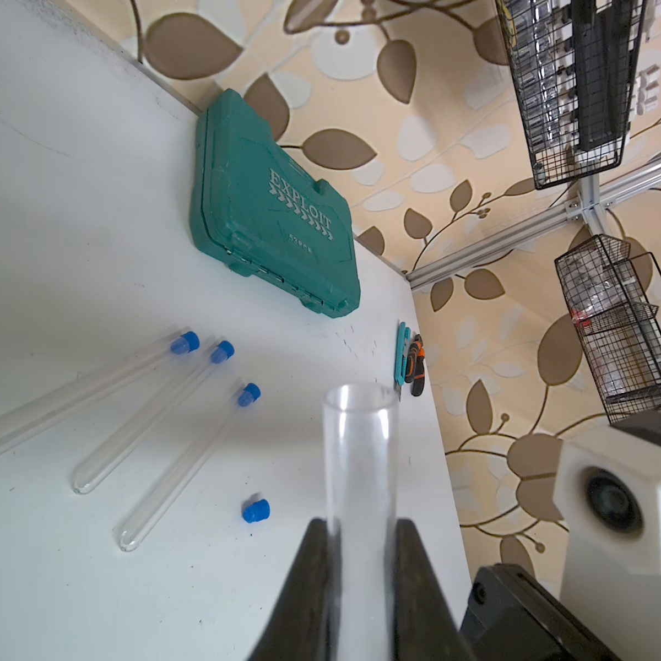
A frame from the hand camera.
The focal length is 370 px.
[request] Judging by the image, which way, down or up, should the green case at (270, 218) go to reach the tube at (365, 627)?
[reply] Down.
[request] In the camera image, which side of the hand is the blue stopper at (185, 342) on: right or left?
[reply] Left.
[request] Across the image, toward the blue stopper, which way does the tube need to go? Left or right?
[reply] Left.
